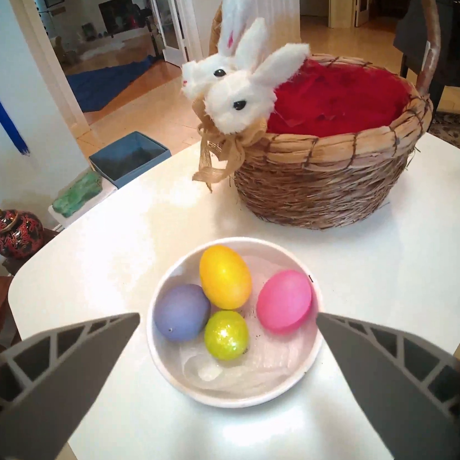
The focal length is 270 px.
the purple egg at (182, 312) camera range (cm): 20
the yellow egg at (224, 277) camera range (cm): 21
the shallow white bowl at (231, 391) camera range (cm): 18
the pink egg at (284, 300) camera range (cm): 20
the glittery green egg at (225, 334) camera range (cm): 19
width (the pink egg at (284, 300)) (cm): 4
